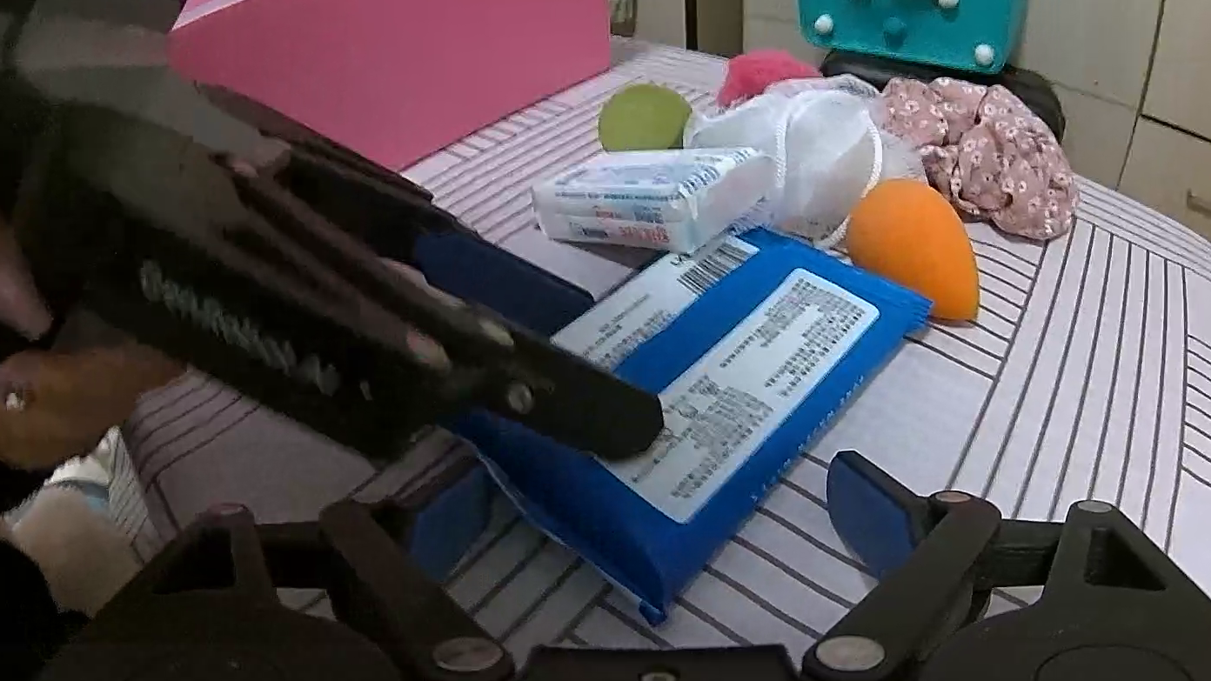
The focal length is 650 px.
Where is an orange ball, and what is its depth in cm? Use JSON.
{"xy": [906, 234], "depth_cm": 19.9}
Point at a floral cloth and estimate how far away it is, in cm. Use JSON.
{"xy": [987, 151], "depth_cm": 23.6}
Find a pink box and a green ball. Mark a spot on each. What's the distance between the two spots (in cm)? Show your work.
Pink box: pixel (398, 37), depth ≈ 26.2 cm
Green ball: pixel (645, 116), depth ≈ 26.1 cm
Offset in the image plane ≈ 12.4 cm
Depth offset = 26.2 - 26.1 = 0.1 cm
Total distance = sqrt(offset in the image plane^2 + depth offset^2) = sqrt(12.4^2 + 0.1^2) = 12.4 cm
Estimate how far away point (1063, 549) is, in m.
0.071
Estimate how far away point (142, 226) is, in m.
0.065
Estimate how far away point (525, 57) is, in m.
0.335
